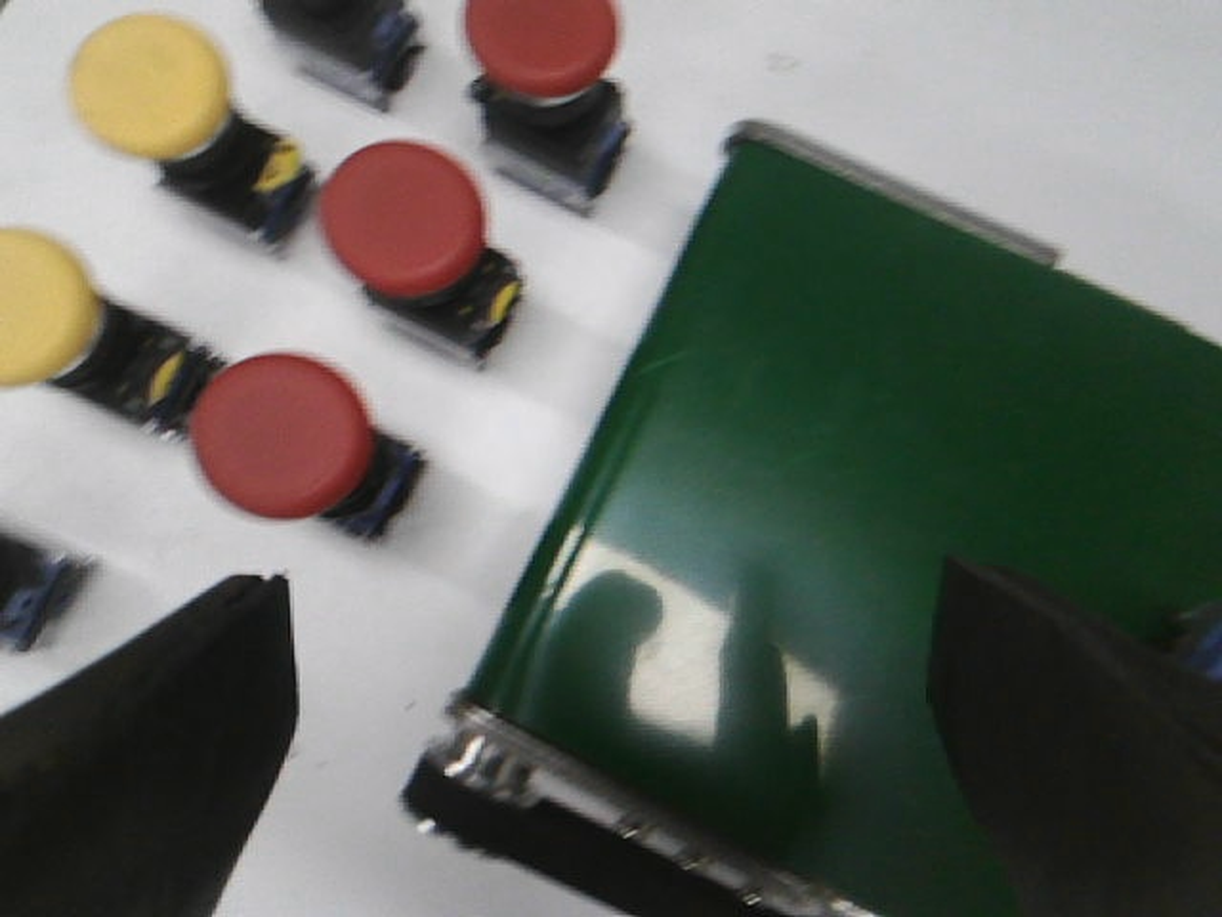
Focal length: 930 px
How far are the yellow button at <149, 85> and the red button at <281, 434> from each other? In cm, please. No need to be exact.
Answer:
9 cm
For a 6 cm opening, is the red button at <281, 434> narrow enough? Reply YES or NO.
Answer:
YES
